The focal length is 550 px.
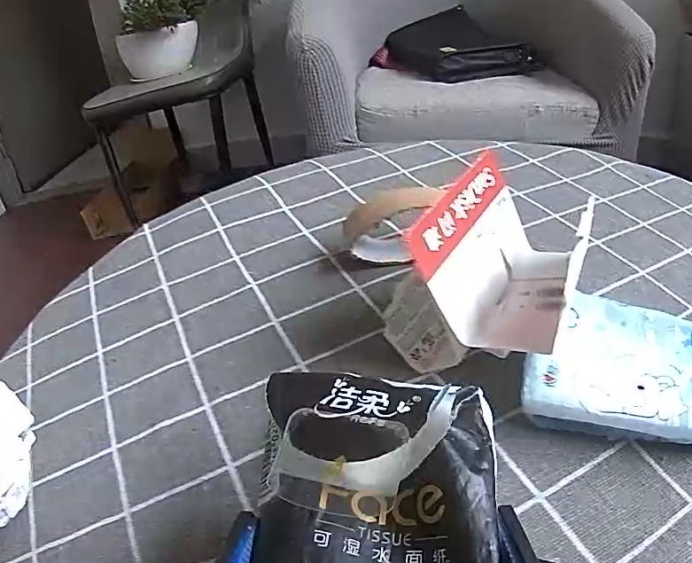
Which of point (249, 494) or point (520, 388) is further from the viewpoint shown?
point (520, 388)

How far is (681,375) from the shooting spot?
15.8 cm

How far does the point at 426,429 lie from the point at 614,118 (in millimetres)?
1053

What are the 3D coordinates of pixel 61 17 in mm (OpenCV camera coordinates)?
(-1398, -1373, 2217)

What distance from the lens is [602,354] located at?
0.570ft

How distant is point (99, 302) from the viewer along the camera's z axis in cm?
27.2

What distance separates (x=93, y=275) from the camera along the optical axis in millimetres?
297

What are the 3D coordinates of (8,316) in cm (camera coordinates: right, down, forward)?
(-95.9, 5.7, 133.6)

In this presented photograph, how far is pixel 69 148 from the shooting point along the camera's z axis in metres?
2.41

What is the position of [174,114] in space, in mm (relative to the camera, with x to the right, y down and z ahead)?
(-550, -552, 1647)

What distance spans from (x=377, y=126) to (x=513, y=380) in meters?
0.88

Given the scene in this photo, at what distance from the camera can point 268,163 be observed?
5.637 ft

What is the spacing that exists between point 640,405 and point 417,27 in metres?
1.32

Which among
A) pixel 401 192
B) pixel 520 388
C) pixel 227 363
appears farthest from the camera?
pixel 401 192

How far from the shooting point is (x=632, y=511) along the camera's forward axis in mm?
138

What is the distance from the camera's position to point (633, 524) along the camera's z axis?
134 mm

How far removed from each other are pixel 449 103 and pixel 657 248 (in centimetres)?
80.4

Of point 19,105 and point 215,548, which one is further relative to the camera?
point 19,105

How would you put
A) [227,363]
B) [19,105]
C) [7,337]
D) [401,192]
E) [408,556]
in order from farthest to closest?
[19,105]
[7,337]
[401,192]
[227,363]
[408,556]

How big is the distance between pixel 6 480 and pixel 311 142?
0.97m

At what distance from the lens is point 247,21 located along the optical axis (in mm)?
1414

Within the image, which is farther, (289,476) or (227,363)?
(227,363)

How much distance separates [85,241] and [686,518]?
5.750 feet
